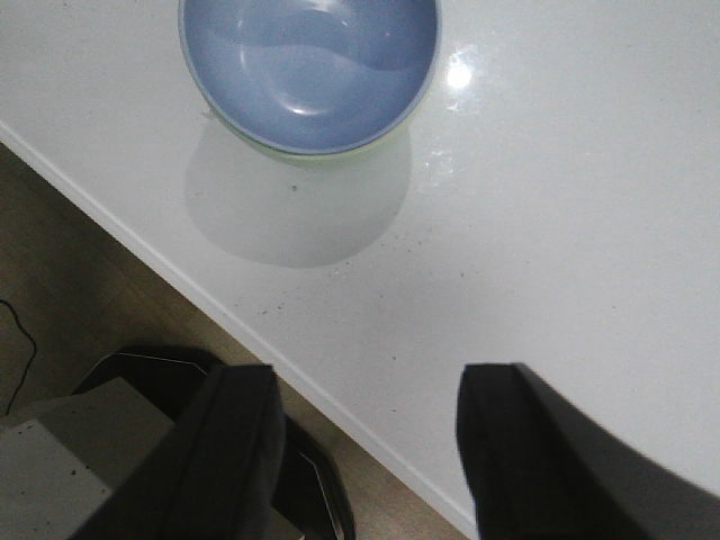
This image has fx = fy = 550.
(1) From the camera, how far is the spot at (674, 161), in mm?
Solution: It's about 356 mm away.
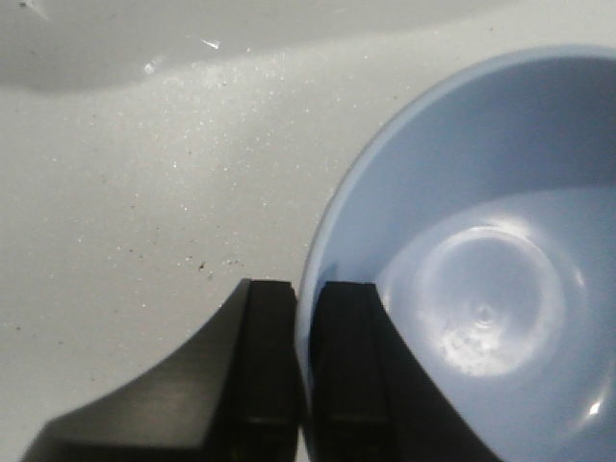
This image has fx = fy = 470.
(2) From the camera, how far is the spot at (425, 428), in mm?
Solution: It's about 69 mm away.
